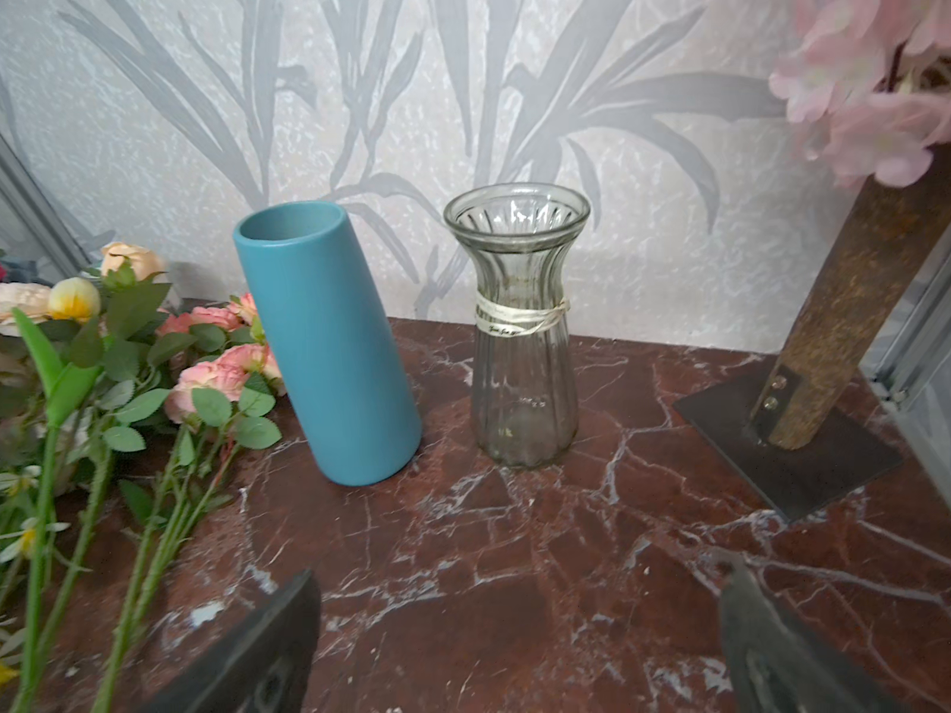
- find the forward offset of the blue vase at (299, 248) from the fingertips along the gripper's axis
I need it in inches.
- 7.2 in.
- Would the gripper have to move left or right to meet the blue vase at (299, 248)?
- Left.
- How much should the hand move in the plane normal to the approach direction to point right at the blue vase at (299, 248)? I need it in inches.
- Left 5.3 in, up 1.4 in.
